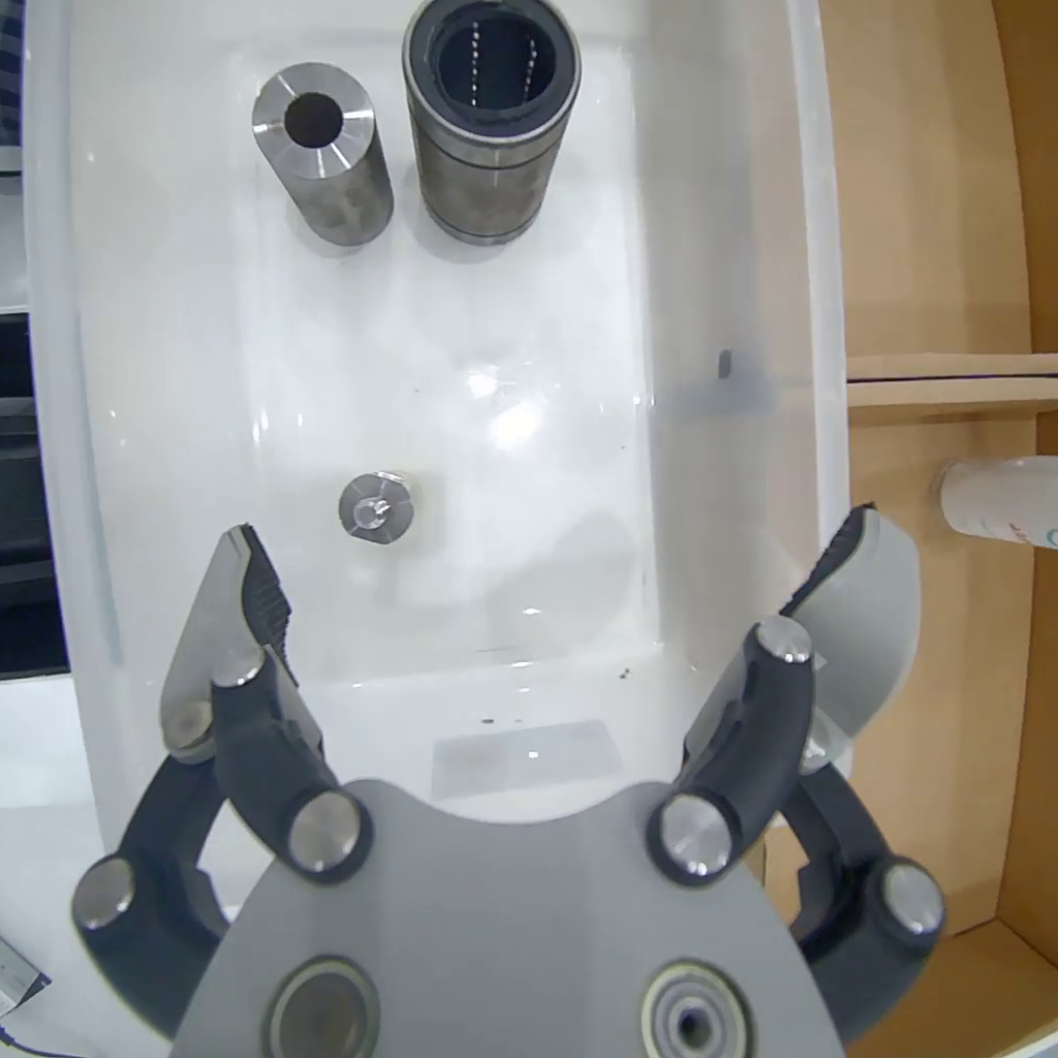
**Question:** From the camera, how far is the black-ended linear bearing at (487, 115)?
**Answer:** Maybe 13.7cm.

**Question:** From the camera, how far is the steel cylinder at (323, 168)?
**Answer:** Maybe 15.1cm.

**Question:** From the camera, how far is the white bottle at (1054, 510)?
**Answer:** Maybe 18.3cm.

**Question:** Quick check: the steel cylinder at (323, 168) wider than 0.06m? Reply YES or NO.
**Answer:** NO.

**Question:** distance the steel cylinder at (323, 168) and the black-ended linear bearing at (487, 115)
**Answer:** Close to 5.5cm.

